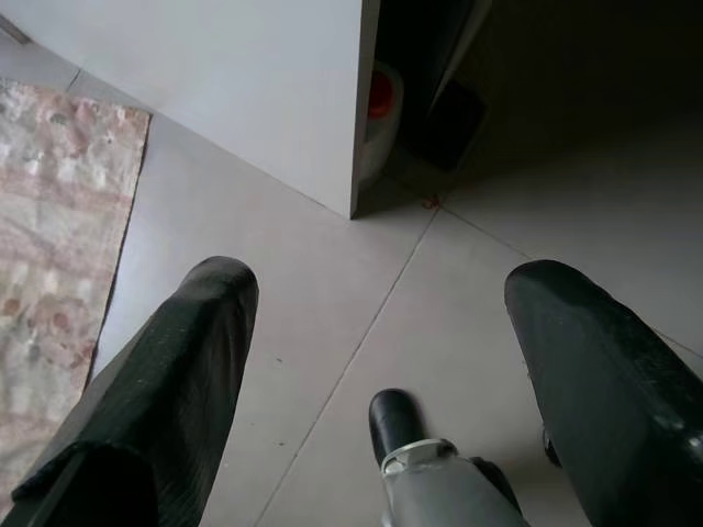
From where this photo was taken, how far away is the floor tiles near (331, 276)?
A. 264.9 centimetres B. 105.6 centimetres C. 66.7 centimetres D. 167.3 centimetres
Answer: C. 66.7 centimetres
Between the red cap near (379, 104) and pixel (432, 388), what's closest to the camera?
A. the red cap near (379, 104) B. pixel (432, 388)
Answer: A. the red cap near (379, 104)
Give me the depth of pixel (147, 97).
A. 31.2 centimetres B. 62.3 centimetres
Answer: B. 62.3 centimetres
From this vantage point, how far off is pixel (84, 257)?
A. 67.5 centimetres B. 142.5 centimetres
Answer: A. 67.5 centimetres
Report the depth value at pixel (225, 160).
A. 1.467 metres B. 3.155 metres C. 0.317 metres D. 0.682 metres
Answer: D. 0.682 metres
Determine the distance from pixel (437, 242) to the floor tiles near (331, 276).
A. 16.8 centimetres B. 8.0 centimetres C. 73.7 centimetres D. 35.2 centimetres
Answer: A. 16.8 centimetres
